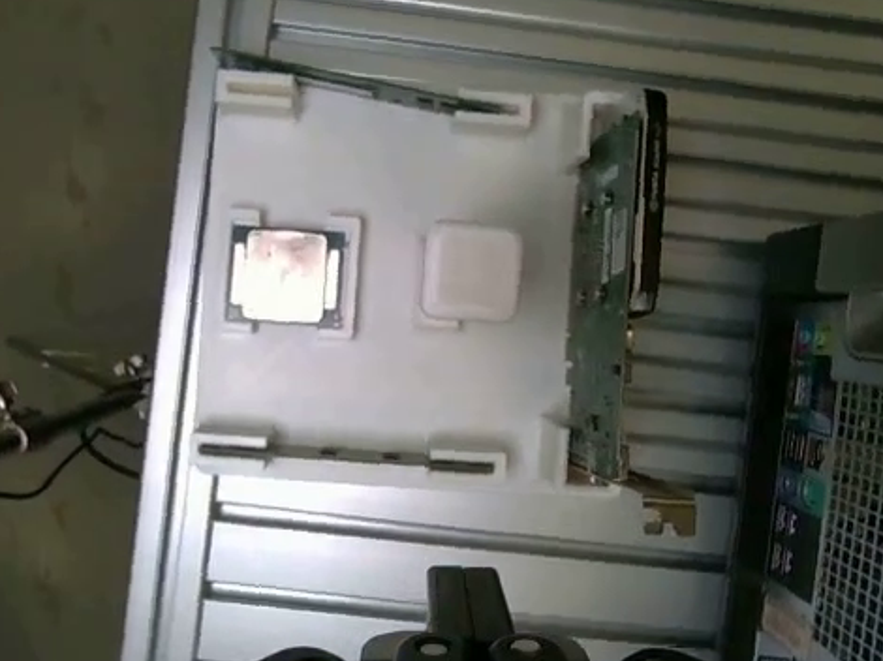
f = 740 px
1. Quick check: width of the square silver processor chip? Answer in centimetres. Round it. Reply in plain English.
5 centimeters
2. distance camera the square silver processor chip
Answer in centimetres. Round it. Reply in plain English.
The square silver processor chip sits about 34 centimeters away.
